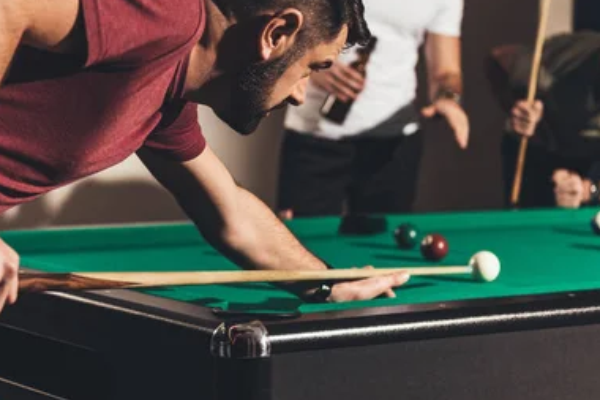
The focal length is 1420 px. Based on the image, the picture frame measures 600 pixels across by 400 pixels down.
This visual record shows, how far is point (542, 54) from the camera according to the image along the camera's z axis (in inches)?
163

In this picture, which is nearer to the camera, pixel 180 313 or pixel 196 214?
pixel 180 313

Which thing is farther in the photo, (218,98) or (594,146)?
(594,146)

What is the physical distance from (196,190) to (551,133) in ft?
6.94

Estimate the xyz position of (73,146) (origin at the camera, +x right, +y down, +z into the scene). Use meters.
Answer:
(-0.27, -0.06, 1.66)

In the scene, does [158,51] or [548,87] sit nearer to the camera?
[158,51]

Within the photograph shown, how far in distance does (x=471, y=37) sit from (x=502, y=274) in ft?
9.57

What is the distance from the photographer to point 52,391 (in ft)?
6.18

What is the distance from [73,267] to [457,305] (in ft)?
2.35

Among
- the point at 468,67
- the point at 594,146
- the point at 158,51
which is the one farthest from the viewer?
the point at 468,67

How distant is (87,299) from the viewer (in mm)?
1825

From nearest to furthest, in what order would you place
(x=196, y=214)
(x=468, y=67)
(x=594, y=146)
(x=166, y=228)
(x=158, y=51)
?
(x=158, y=51) → (x=196, y=214) → (x=166, y=228) → (x=594, y=146) → (x=468, y=67)

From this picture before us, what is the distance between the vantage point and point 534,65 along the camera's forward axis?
391 centimetres

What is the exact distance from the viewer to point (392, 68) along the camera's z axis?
4.02 metres

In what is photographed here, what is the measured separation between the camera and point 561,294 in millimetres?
1994

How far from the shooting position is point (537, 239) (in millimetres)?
2858

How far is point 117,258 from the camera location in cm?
243

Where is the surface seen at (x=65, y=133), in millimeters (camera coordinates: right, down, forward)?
(-273, -77, 1646)

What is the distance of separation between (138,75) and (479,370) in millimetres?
606

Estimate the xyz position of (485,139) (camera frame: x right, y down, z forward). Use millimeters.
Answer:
(678, -219, 5187)

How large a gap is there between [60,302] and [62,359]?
88mm

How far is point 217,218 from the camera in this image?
6.90 ft

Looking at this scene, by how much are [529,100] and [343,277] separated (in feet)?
6.47
